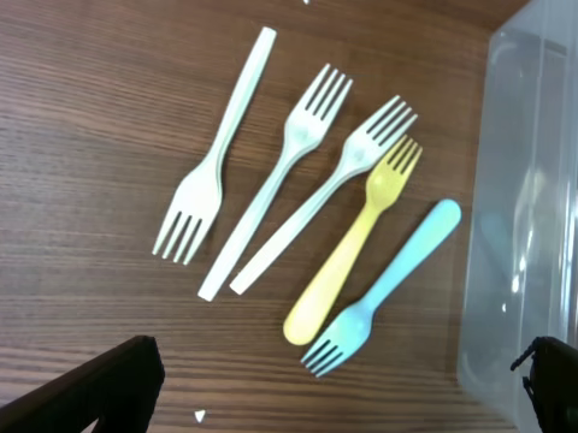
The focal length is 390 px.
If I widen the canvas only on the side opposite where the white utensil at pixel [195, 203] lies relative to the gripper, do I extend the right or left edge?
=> right
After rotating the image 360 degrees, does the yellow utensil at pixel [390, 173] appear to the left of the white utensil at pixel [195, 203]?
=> no
